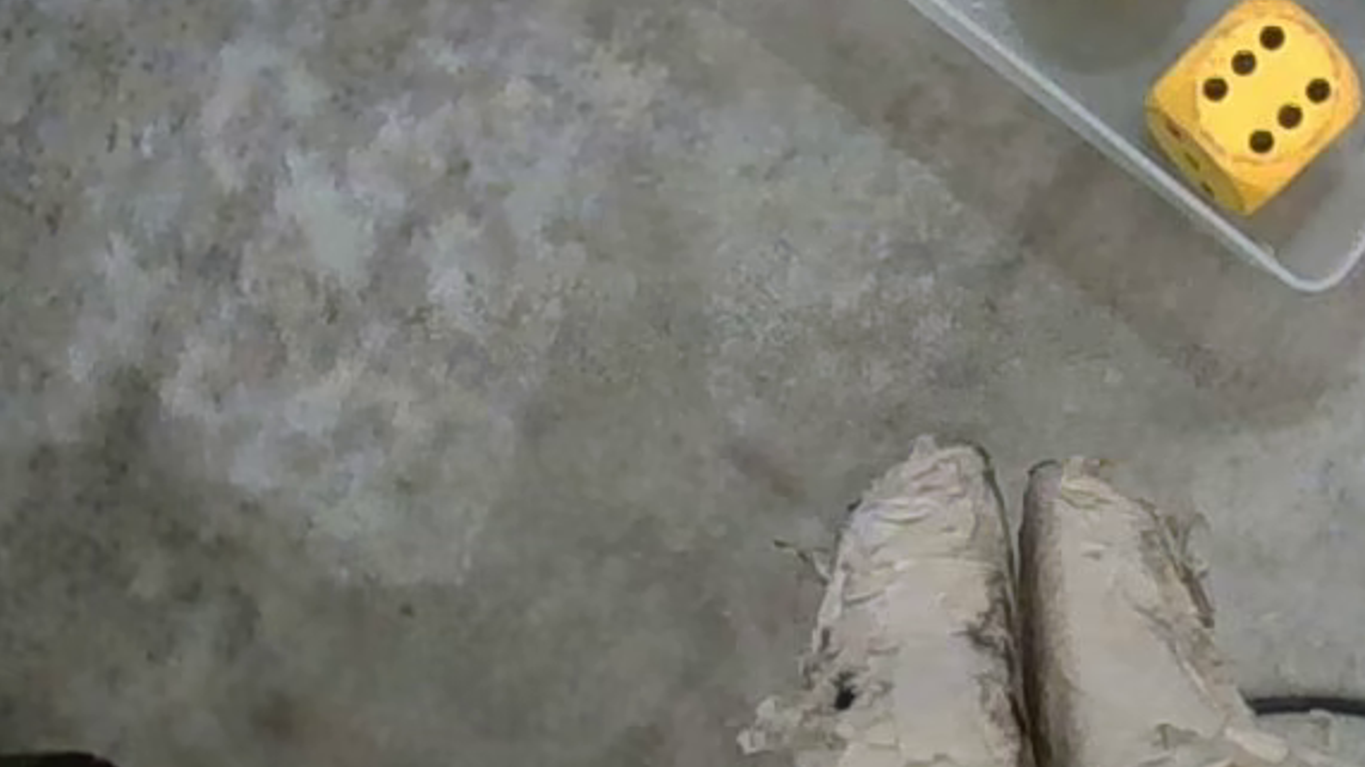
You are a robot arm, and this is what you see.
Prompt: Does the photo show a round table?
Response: Nope.

Prompt: What would you say the width of the yellow die is, in cm? Round it.
Response: 6 centimeters.

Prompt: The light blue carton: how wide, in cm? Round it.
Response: Not in view.

